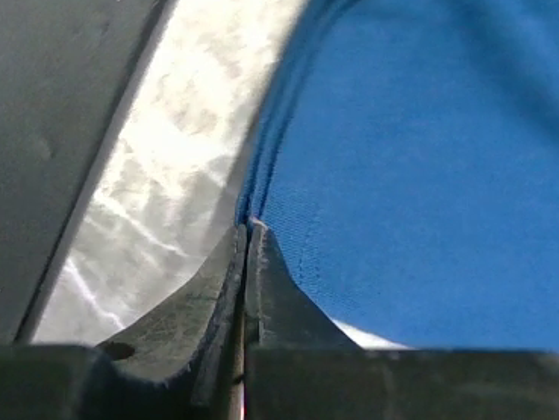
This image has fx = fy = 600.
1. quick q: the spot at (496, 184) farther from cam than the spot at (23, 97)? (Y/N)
Y
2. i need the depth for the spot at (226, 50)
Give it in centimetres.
16.2
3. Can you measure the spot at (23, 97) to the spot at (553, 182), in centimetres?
17.6
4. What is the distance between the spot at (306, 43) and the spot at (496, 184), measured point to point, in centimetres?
8.6
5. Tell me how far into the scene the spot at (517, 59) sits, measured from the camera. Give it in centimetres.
18.5
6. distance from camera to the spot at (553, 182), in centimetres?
21.3
